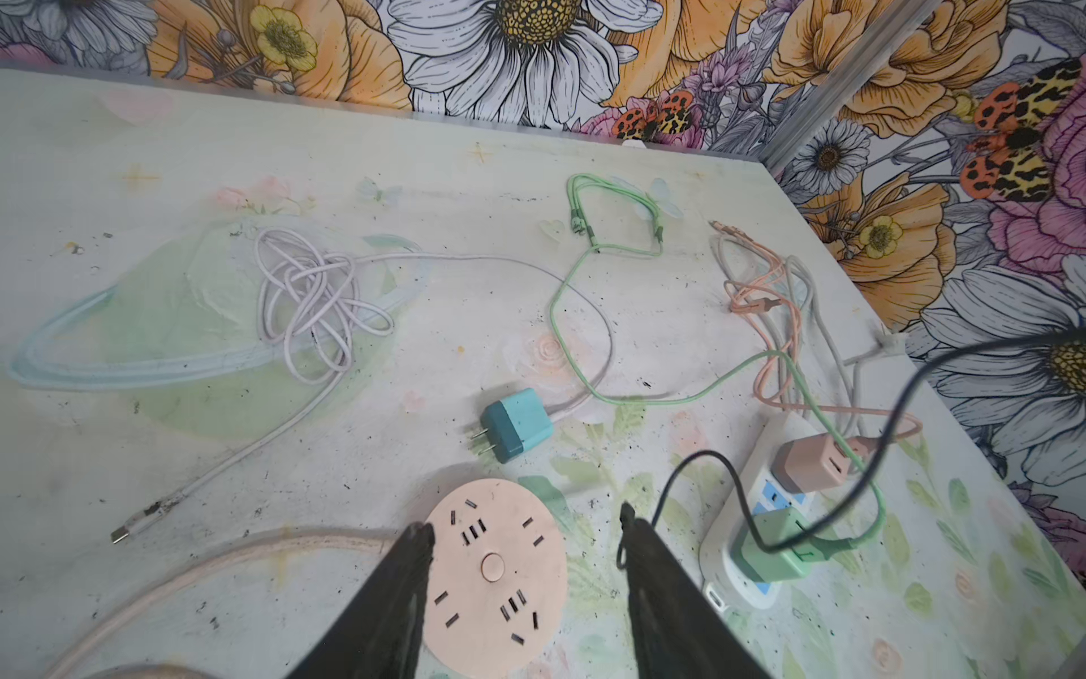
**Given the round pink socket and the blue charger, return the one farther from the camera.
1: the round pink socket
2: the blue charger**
2

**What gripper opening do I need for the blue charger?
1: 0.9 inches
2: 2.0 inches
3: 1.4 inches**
2

